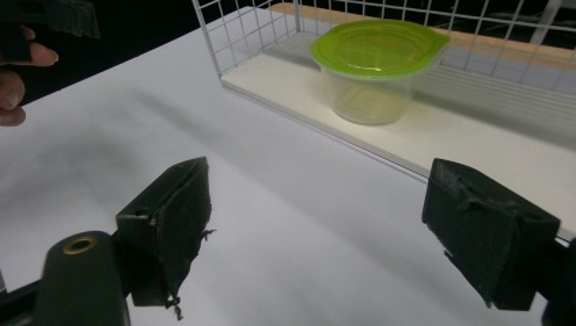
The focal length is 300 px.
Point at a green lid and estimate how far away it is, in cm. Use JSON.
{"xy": [378, 49], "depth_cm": 25.1}
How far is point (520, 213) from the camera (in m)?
0.062
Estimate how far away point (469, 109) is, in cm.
26.9
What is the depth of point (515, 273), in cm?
6.5
